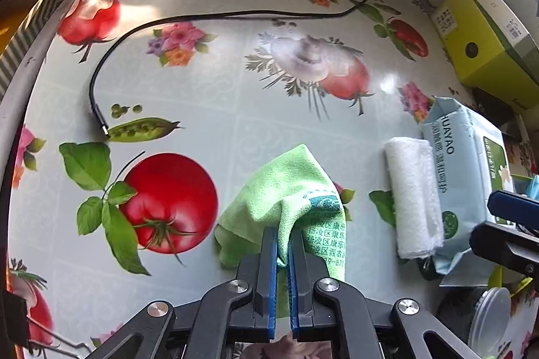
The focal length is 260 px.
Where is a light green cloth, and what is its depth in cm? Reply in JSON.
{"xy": [291, 189], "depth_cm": 13.4}
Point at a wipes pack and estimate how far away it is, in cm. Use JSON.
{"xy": [469, 152], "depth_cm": 17.4}
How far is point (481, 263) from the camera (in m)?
0.171
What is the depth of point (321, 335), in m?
0.066
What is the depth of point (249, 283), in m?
0.081
